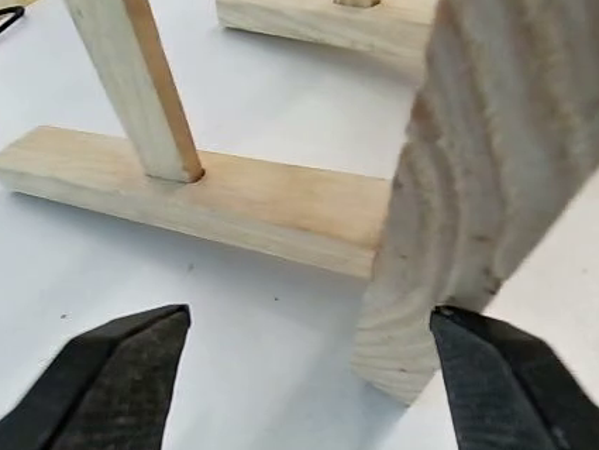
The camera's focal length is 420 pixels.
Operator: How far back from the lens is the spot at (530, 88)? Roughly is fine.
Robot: 7 centimetres
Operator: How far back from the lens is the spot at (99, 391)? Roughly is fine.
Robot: 6 centimetres
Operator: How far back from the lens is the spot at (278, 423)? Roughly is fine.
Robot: 15 centimetres
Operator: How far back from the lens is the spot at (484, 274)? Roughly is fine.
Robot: 9 centimetres
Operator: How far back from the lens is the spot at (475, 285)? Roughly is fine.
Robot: 9 centimetres
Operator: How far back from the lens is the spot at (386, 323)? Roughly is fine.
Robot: 11 centimetres
